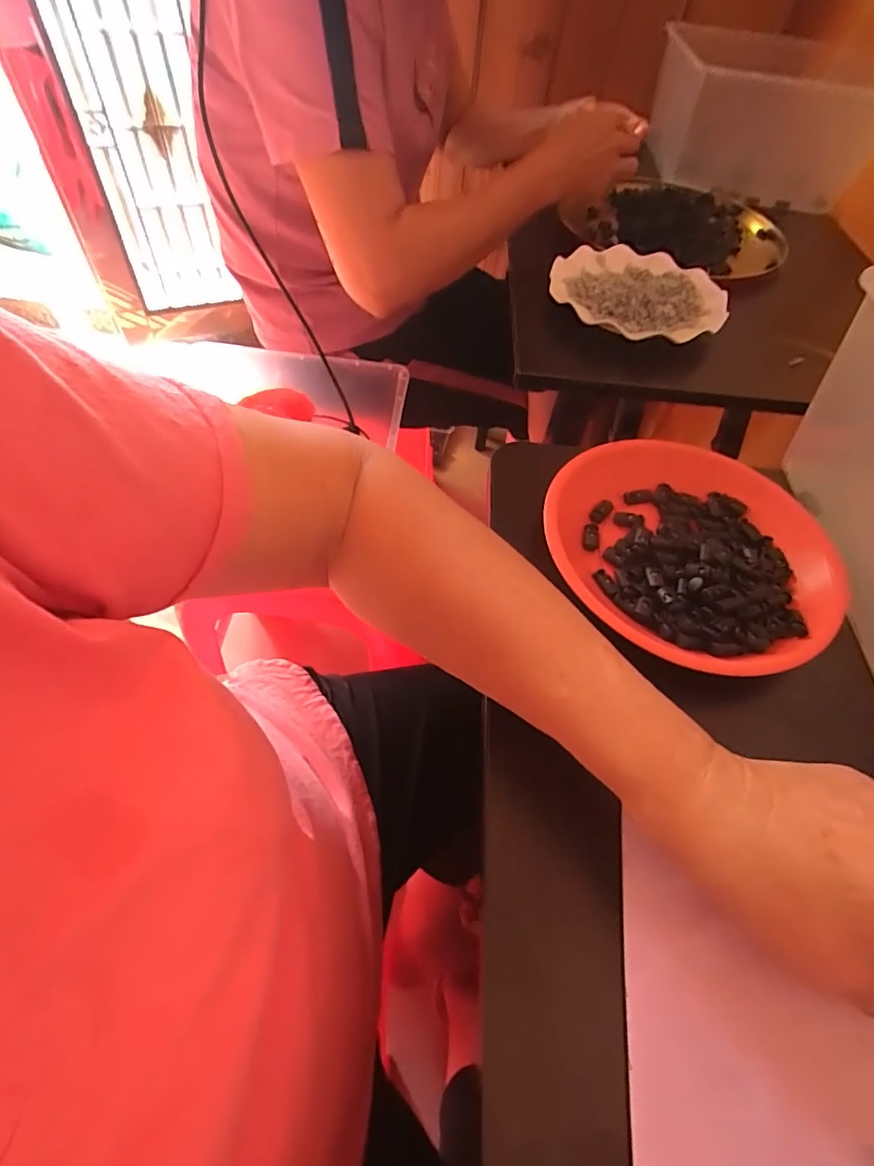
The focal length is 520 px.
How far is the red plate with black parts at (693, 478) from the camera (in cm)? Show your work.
Edges: (549, 486), (840, 630)
Actual span ≈ 22.5 cm
Span in pixels = √((840 - 549)² + (630 - 486)²) = 325 px
Depth = focal length × actual span / span in pixels = 520 × 22.5 / 325 = 36.0 cm
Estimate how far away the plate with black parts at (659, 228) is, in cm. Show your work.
Edges: (559, 207), (781, 267)
Actual span ≈ 29.9 cm
Span in pixels = √((781 - 559)² + (267 - 207)²) = 230 px
Depth = focal length × actual span / span in pixels = 520 × 29.9 / 230 = 67.6 cm
